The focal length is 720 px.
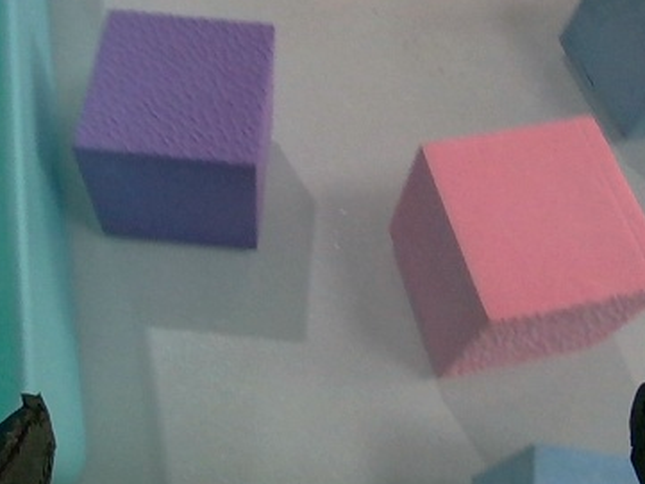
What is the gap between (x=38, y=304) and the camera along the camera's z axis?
16.1 centimetres

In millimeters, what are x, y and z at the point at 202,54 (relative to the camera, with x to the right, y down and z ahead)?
(-40, -63, 235)

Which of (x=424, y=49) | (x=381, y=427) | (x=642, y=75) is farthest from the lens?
(x=424, y=49)

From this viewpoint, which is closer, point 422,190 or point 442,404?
point 422,190

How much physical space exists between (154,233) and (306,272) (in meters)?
0.059

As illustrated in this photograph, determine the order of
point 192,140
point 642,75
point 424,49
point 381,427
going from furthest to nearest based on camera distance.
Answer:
point 424,49 → point 642,75 → point 381,427 → point 192,140

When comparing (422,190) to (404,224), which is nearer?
(422,190)

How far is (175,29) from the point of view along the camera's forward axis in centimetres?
23.9

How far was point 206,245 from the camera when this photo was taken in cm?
27.2

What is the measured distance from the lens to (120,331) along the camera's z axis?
253 millimetres

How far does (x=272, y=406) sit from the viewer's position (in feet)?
0.814

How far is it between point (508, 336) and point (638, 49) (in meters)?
0.145

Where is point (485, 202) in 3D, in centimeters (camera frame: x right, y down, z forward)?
(4.8, -1.2, 21.9)

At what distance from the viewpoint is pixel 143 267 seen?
0.266m

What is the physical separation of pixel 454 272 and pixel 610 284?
0.142 ft

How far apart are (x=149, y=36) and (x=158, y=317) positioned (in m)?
0.099

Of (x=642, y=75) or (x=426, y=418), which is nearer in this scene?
(x=426, y=418)

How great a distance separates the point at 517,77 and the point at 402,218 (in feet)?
0.375

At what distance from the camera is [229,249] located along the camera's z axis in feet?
0.895

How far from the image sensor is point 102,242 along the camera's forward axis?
0.268 meters

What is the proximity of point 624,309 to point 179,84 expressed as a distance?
0.155 m

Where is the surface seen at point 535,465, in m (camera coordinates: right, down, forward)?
(0.053, 0.056, 0.185)

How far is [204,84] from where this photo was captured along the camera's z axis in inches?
9.03
